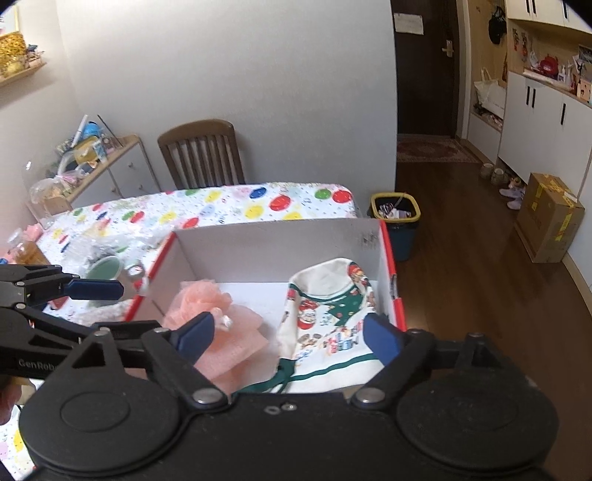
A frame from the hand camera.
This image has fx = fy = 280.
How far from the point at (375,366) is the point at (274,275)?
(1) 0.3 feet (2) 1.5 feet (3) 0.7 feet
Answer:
3
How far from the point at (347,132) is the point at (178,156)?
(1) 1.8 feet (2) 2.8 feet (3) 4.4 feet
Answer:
2
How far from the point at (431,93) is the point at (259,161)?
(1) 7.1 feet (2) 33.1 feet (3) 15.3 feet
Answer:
1
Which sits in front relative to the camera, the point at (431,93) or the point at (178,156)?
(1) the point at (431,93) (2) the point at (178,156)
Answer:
2
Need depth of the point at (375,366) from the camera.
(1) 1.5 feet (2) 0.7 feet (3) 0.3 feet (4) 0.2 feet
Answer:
2
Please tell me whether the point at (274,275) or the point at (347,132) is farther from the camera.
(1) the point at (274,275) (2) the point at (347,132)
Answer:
2
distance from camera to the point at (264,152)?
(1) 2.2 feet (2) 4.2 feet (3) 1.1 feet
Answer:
2
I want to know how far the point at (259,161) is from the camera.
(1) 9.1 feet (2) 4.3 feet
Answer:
2
